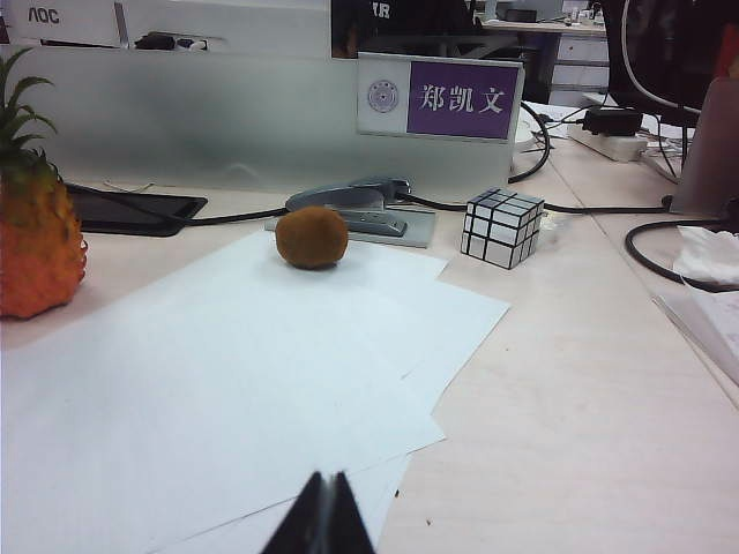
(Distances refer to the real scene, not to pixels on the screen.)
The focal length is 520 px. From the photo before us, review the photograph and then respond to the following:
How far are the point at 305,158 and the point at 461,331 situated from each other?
34.2 centimetres

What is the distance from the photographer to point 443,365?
1.260ft

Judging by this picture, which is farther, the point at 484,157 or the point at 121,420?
the point at 484,157

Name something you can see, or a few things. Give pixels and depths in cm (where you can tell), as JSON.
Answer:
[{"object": "silver mirror cube", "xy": [502, 226]}, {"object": "small brown kiwi", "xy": [313, 239], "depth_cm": 48.2}, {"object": "grey stapler", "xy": [359, 208], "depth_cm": 57.5}]

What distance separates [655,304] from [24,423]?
49.0 centimetres

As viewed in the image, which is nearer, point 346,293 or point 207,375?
point 207,375

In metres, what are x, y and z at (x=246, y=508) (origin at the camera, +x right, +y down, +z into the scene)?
(-0.068, 0.122, 0.277)

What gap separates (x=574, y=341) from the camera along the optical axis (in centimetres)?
41.7

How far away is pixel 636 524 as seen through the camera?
0.28m

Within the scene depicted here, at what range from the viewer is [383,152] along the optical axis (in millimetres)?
643

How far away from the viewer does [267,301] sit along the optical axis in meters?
0.45

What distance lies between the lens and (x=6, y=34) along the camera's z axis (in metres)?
0.85

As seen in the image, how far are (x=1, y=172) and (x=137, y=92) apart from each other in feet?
0.98

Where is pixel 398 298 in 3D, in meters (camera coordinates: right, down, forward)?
(0.020, 0.020, 0.463)

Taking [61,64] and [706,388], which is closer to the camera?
[706,388]

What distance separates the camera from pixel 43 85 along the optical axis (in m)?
0.64

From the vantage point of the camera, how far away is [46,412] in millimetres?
332

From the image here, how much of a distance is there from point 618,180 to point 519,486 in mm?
601
